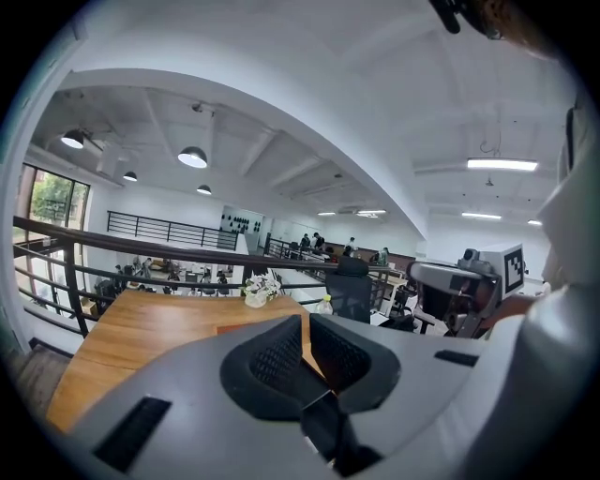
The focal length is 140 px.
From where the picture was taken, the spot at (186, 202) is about 4.87 m away.
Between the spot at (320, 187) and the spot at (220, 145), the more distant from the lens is the spot at (320, 187).
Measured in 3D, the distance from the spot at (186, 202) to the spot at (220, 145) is 3.01 m.
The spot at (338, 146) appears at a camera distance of 1.26 m.
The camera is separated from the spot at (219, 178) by 5.16 m.
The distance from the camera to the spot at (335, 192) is 5.55 m.
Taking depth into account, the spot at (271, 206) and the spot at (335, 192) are 3.11 m apart.
